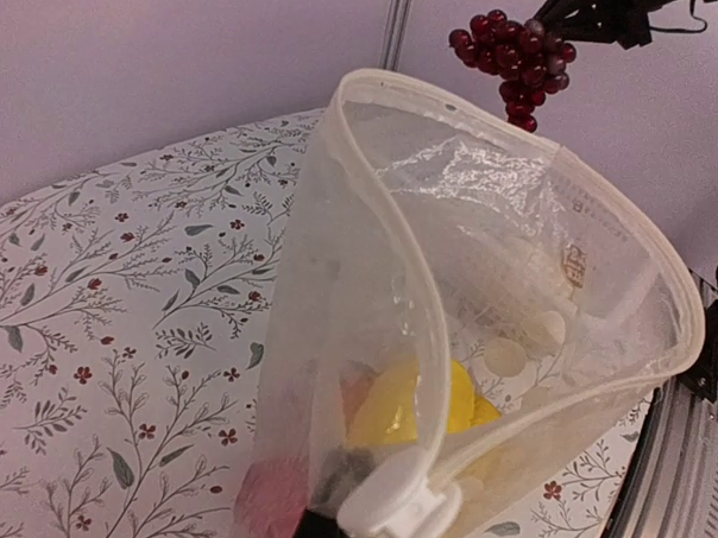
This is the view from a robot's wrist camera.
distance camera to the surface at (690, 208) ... 0.532 m
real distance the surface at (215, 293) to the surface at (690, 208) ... 0.735 m
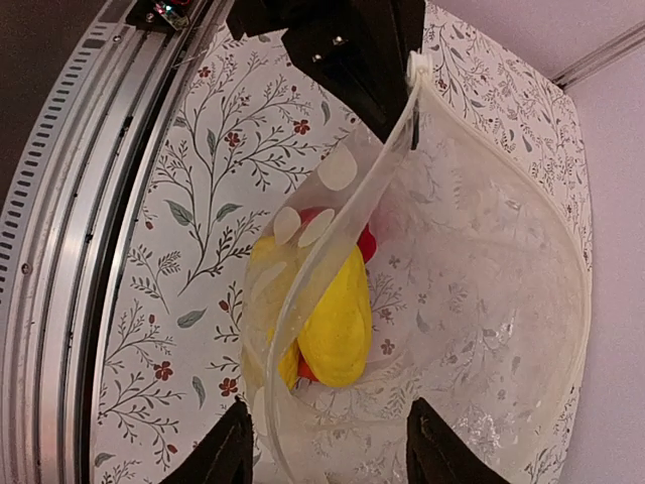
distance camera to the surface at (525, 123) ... 0.500 m
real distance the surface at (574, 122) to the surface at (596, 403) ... 0.564 m
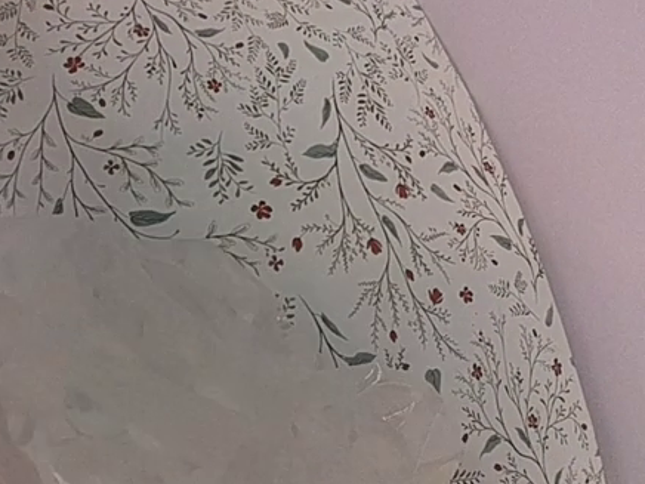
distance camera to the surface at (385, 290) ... 0.428 m
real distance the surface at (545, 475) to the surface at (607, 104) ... 0.384 m
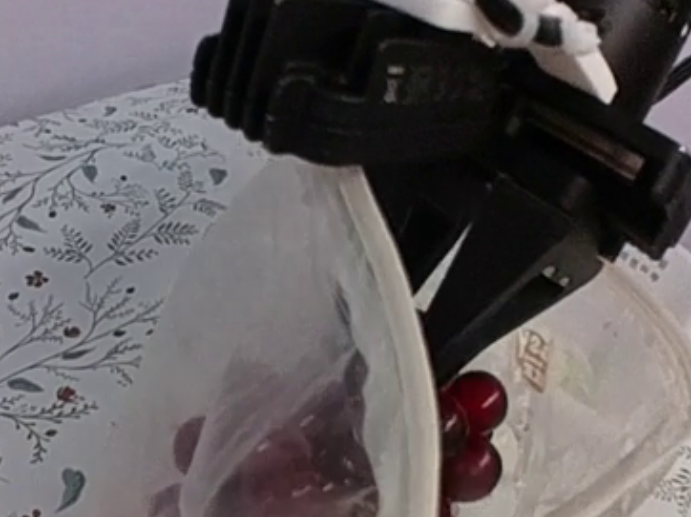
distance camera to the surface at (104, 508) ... 0.292 m
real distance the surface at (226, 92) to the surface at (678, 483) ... 0.454 m
